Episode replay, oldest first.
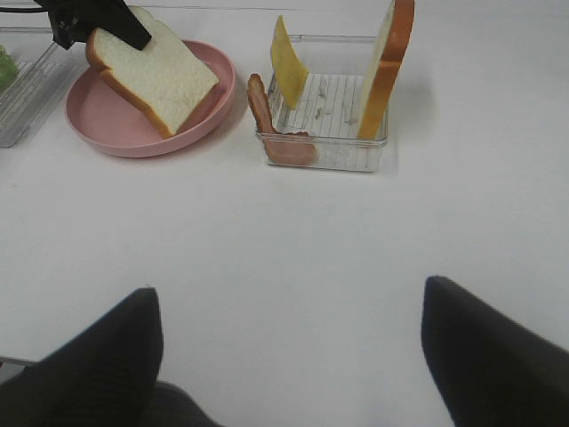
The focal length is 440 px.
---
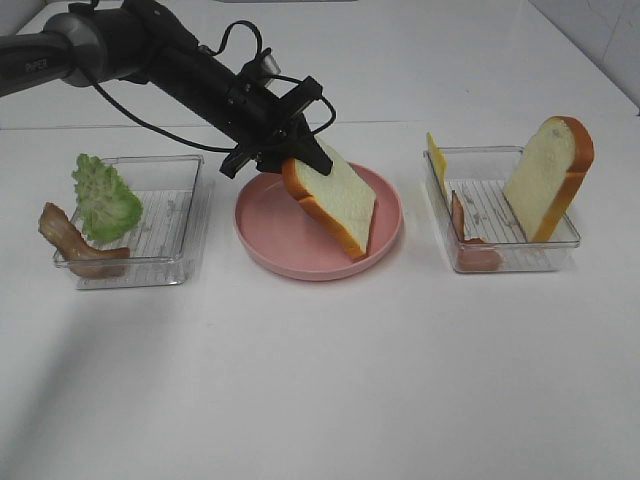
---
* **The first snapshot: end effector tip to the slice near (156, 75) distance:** 44.4 cm
